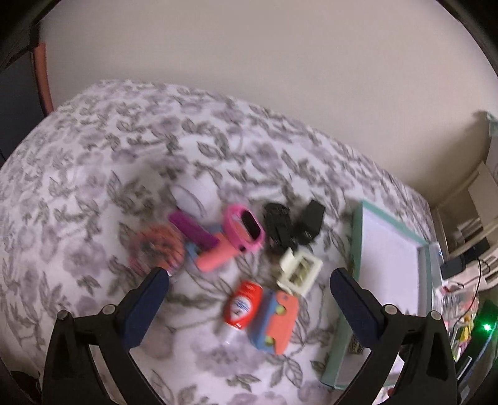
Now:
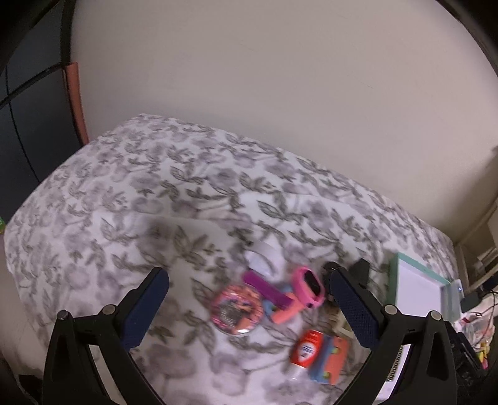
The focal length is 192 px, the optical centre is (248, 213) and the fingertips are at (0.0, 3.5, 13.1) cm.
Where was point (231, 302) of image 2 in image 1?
[149, 243]
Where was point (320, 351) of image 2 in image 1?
[260, 310]
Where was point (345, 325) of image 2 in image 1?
[293, 278]
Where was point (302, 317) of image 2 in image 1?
[238, 265]
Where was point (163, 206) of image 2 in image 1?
[103, 156]
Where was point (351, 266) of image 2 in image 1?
[303, 210]
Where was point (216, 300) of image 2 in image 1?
[136, 242]
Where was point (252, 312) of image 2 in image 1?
[171, 253]
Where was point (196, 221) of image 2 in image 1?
[130, 166]
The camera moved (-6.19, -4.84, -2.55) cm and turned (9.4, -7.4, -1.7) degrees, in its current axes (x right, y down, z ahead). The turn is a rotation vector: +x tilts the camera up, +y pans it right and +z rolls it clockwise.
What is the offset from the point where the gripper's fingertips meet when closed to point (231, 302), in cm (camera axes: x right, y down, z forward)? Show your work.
In image 1: (149, 243)
Lens distortion: too large to triangulate
Estimated depth ≈ 21.3 cm
Right of the camera ≈ -2.1 cm
Down from the camera ≈ 10.6 cm
From the fingertips = (right, down, depth) − fingertips = (-2.1, 10.6, 21.3) − (0.0, 3.5, 13.1) = (-2.1, 7.1, 8.2) cm
Between the fingers? no
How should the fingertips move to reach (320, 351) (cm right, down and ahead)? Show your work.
In image 1: (260, 310)
Lens distortion: too large to triangulate
Estimated depth ≈ 18.7 cm
Right of the camera ≈ 9.3 cm
Down from the camera ≈ 17.8 cm
From the fingertips = (right, down, depth) − fingertips = (9.3, 17.8, 18.7) − (0.0, 3.5, 13.1) = (9.3, 14.3, 5.6) cm
Between the fingers? no
